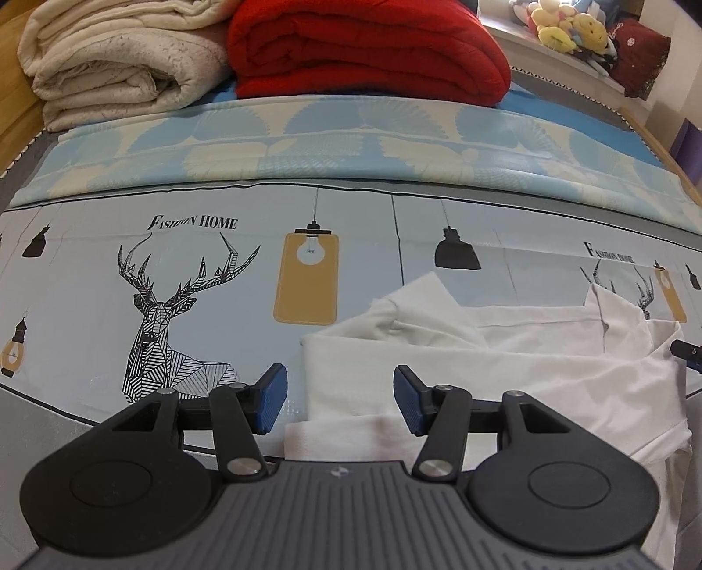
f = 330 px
what depth is point (76,191) at
[A] 27.0 centimetres
[B] 39.3 centimetres
[B]
Point (152,261) nearer to the lens than point (497,37)?
[A] No
[B] Yes
[B]
I need the depth offset of point (359,121) relative to point (529,358), please.
[A] 76.7 centimetres
[B] 40.0 centimetres
[C] 20.9 centimetres
[C]
What is the distance between the camera and point (234,298)?
[A] 18.9 centimetres
[B] 31.3 centimetres
[C] 51.7 centimetres
[B]
What's the camera's distance to point (498,301)?
[A] 32.7 centimetres
[B] 57.2 centimetres
[C] 18.7 centimetres
[A]
